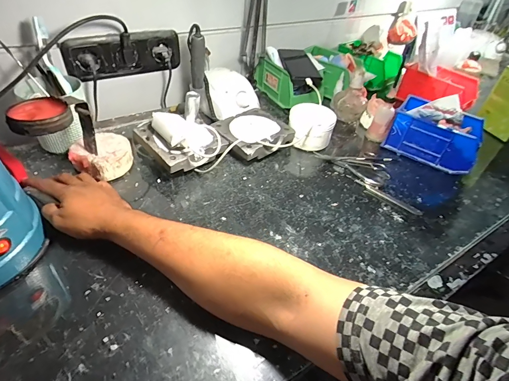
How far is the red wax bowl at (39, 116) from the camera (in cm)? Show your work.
Endpoints: (5, 121), (71, 110)
Real span ≈ 8.9 cm
Span in pixels = √((71 − 5)² + (121 − 110)²) = 67 px
Focal length ≈ 310 px
Depth = focal length × real span / span in pixels = 310 × 8.9 / 67 = 41.2 cm
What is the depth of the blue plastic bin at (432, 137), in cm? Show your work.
Endpoints: (393, 118), (478, 151)
Real span ≈ 18.0 cm
Span in pixels = √((478 − 393)² + (151 − 118)²) = 91 px
Depth = focal length × real span / span in pixels = 310 × 18.0 / 91 = 61.3 cm
